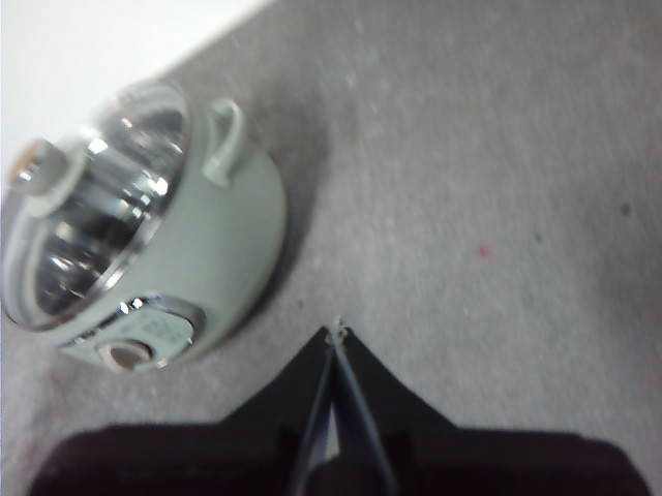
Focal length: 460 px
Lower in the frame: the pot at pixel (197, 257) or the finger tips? The finger tips
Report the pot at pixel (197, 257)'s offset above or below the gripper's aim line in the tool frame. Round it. Down: 6 cm
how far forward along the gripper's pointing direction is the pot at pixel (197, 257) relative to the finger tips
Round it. 21 cm
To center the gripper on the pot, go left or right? Left
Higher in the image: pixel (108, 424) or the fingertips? The fingertips
